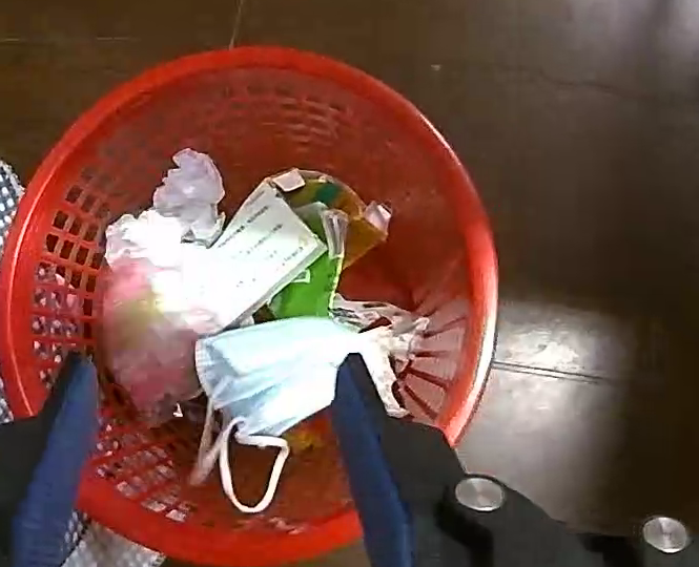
**Question:** How far into the scene is point (340,42), counting from the camera? Tell me briefly.
**Answer:** Point (340,42) sits about 444 mm away.

**Question:** Depth estimate for point (578,544), please. Tell me briefly.
**Answer:** Somewhere near 80 mm.

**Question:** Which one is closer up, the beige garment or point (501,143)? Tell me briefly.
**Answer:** No beige garment in view, so I can't say.

**Question:** mask visible? True or false?
**Answer:** true

